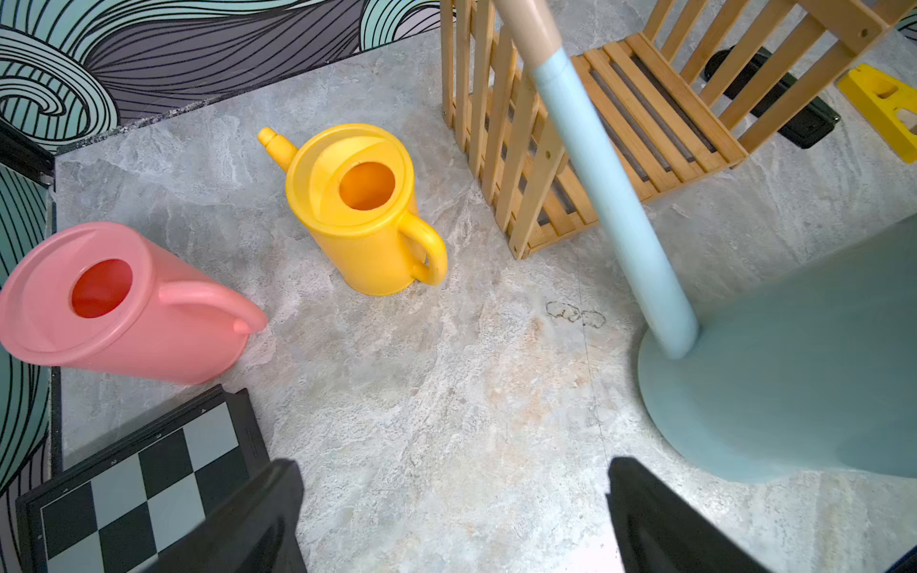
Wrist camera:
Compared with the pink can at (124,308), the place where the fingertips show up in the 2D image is lower.
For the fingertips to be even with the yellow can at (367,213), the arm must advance 0.163 metres.
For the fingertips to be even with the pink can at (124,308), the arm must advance 0.116 metres.
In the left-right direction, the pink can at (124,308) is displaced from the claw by 0.210 metres left.
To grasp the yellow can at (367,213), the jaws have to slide left.
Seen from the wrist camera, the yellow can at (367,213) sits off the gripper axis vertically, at 0.031 metres up.
